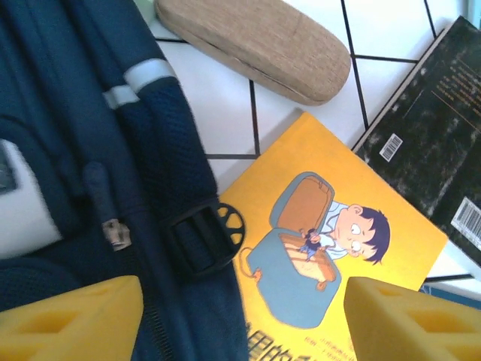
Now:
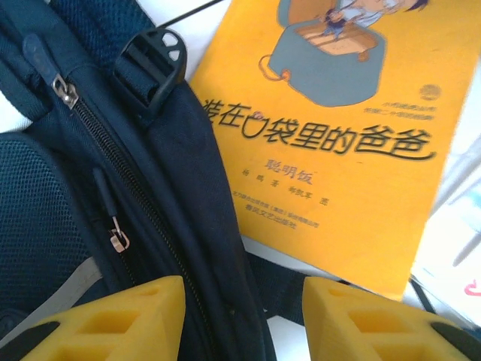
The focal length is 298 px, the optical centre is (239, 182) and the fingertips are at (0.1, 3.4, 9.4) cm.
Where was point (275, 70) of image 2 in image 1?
[251, 265]
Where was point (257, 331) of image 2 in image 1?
out of view
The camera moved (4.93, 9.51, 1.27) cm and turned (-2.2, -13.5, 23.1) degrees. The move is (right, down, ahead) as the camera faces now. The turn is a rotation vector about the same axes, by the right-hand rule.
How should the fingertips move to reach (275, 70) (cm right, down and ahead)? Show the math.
In image 1: (251, 265)
Lens distortion: small
Without the rotation = (251, 265) rotated by (2.2, 13.5, -23.1) degrees = (352, 231)
Shift in y = 231 - 70 = 161 px
Pixels from centre = 231 - 182 = 49 px
Depth = (focal length × move down - pixels from centre × move ahead) / shift = (298 × 9.51 - 49 × 1.27) / 161 = (2833.98 - 62.23) / 161 = 2771.75 / 161 = 17.2 cm
Right of the camera = (x - centre x) × depth / focal length = (275 - 239) × 17.2 / 298 = 2.1 cm
Down from the camera = (y - centre y) × depth / focal length = (70 - 182) × 17.2 / 298 = -6.5 cm
From the fingertips = (right, down, depth) - fingertips = (2.1, -6.5, 17.2) - (0.1, 3.4, 9.4) = (2.0, -9.9, 7.8) cm
Would closing now pinch that exact spot? no
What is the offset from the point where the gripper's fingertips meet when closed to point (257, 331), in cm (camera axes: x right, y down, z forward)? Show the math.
In image 1: out of view, so can't triangulate
Depth by eye ≈ 12.4 cm
Right of the camera = (x - centre x) × depth / focal length = (257 - 239) × 12.4 / 298 = 0.7 cm
Down from the camera = (y - centre y) × depth / focal length = (331 - 182) × 12.4 / 298 = 6.2 cm
From the fingertips = (right, down, depth) - fingertips = (0.7, 6.2, 12.4) - (0.1, 3.4, 9.4) = (0.6, 2.8, 3.0) cm
Would closing now pinch that exact spot? no
